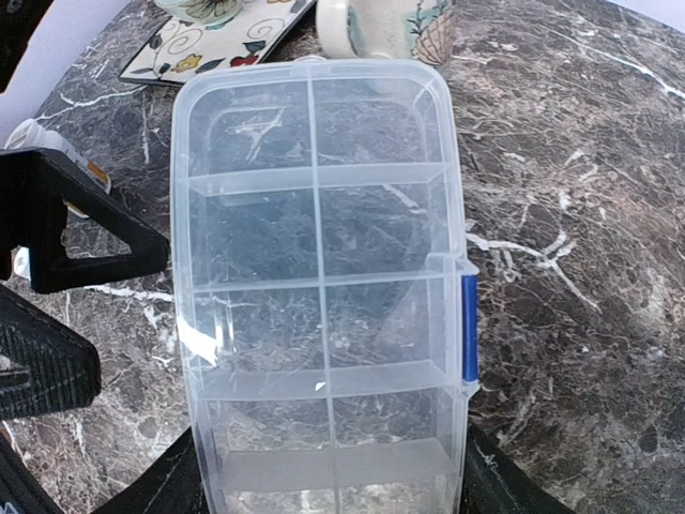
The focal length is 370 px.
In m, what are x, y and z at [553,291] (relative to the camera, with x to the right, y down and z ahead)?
(0.135, 0.021, 0.196)

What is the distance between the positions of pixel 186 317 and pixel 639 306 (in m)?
0.252

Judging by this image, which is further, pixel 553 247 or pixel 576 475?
pixel 553 247

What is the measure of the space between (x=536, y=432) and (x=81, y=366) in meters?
0.214

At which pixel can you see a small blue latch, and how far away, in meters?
[470,327], 0.076 meters

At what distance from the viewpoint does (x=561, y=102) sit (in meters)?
0.242

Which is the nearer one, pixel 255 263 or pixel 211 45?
pixel 255 263

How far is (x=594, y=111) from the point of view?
9.16 inches

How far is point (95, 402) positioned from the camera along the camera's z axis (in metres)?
0.231

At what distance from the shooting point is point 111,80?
39.1cm

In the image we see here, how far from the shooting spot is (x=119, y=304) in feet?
0.845

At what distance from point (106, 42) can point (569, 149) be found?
653 millimetres

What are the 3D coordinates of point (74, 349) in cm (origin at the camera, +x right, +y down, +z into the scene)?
(-5.5, 1.9, 6.3)

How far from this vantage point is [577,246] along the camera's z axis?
0.662 ft

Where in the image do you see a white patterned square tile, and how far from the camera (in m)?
[214,48], 0.339 m

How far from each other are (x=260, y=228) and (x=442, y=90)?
5.5 cm

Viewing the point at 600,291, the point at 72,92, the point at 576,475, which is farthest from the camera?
the point at 72,92

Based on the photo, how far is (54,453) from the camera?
22.2 centimetres

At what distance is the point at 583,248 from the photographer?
20.0 cm
